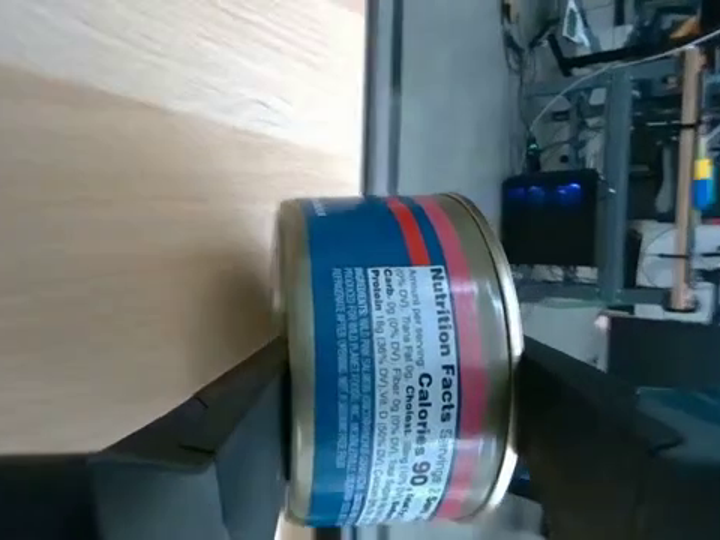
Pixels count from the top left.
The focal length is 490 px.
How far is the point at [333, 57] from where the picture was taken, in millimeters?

About 183mm

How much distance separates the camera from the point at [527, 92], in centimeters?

About 272.9cm

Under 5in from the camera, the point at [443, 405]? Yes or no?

Yes

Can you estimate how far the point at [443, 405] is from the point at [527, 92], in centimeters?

About 297.4cm

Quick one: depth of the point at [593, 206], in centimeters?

About 232.3cm

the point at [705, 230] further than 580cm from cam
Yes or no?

No

